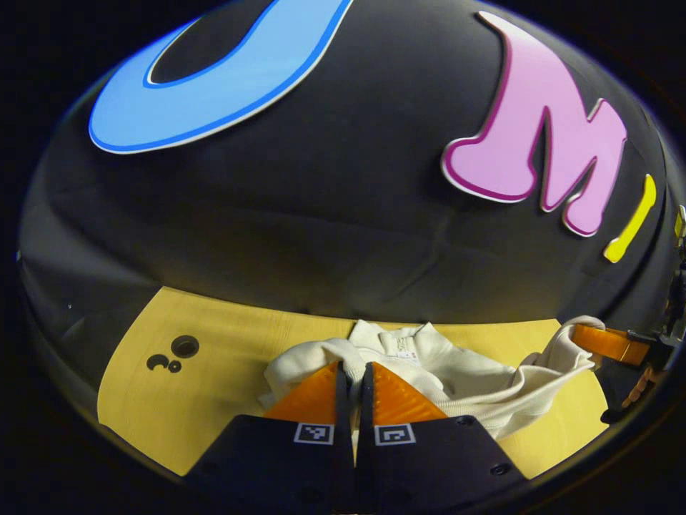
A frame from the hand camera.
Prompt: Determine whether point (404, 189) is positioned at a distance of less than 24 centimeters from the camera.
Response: yes

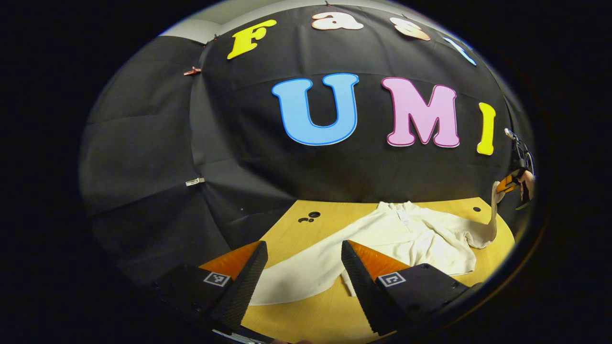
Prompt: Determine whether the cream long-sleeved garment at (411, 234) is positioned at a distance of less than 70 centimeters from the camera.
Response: yes

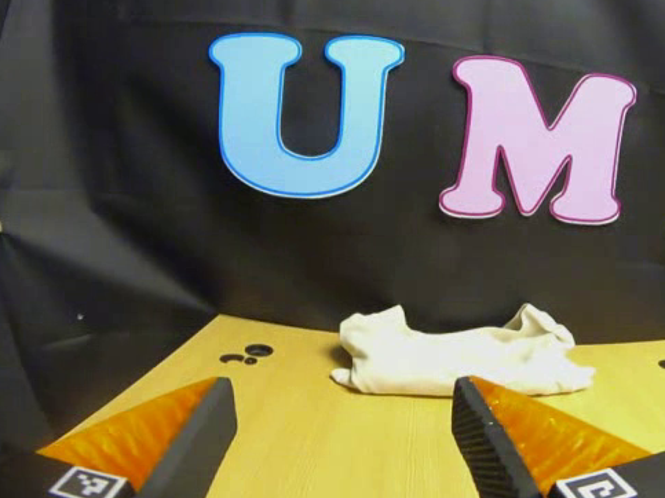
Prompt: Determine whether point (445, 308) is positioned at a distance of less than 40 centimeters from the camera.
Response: no

